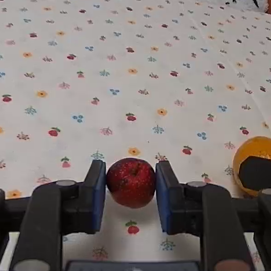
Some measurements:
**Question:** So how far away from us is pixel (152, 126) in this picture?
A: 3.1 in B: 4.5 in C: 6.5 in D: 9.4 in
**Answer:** D

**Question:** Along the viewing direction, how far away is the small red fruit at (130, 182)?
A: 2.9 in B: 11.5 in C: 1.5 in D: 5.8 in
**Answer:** D

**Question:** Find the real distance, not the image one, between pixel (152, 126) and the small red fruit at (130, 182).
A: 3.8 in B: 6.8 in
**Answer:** A

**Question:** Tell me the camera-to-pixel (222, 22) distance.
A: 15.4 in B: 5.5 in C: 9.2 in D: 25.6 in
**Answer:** A

